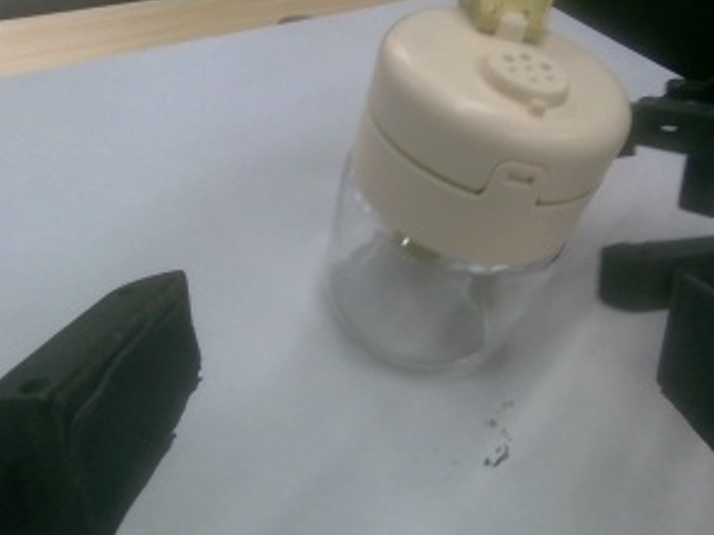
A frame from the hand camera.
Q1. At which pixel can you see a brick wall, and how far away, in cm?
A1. brick wall not visible

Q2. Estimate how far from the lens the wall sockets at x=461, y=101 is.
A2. not in this picture

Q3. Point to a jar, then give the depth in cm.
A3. x=432, y=298, 18.3 centimetres

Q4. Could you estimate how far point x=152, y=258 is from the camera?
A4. around 23.1 centimetres

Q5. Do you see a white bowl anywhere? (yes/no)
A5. no

